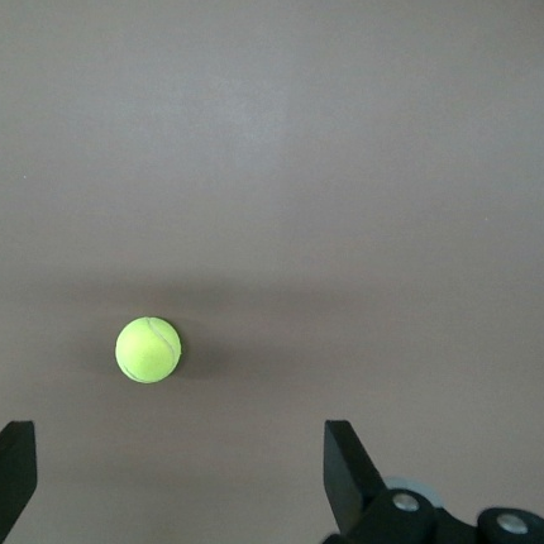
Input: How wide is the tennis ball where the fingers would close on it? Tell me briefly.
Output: Around 67 mm across.
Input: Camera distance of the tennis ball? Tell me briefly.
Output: The depth is 502 mm.
